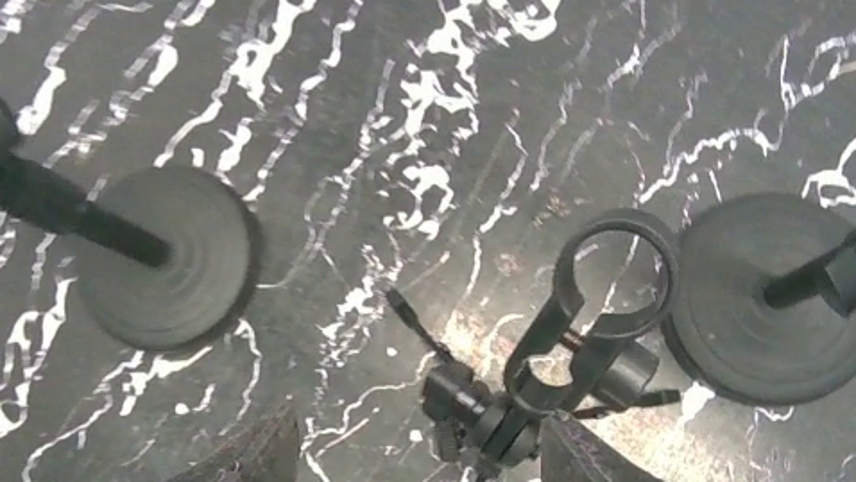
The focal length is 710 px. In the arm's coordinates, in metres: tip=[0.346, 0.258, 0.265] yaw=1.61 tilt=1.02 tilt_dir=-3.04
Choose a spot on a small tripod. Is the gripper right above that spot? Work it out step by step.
Small tripod: pixel (496, 425)
Spot straight below the gripper: (465, 439)
Offset right in the picture ≈ 0.017 m
Offset up in the picture ≈ 0.005 m
Picture right, in the arm's axes = (cos(yaw), sin(yaw)) = (cos(1.61), sin(1.61)) = (-0.039, 0.999)
Picture up, in the arm's axes = (-sin(yaw), cos(yaw)) = (-0.999, -0.039)
Move = offset right × picture right + offset up × picture up = 0.017 × (-0.039, 0.999) + 0.005 × (-0.999, -0.039) = (-0.006, 0.017) m
Goal = tip + move = (0.346, 0.258) + (-0.006, 0.017) = (0.340, 0.275) m
Length of the move = √((-0.006)² + 0.017²) = 0.018 m
Lined up (within 0.02 m)? 0.018 < 0.02, so yes
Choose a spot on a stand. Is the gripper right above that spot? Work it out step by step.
Stand: pixel (774, 323)
Spot straight below the gripper: (465, 439)
Offset right in the picture ≈ 0.161 m
Offset up in the picture ≈ 0.059 m
Picture right, in the arm's axes = (cos(yaw), sin(yaw)) = (cos(1.61), sin(1.61)) = (-0.039, 0.999)
Picture up, in the arm's axes = (-sin(yaw), cos(yaw)) = (-0.999, -0.039)
Move = offset right × picture right + offset up × picture up = 0.161 × (-0.039, 0.999) + 0.059 × (-0.999, -0.039) = (-0.065, 0.159) m
Goal = tip + move = (0.346, 0.258) + (-0.065, 0.159) = (0.281, 0.417) m
Length of the move = √((-0.065)² + 0.159²) = 0.172 m
Lined up (within 0.02 m)? 0.172 ≥ 0.02, so no
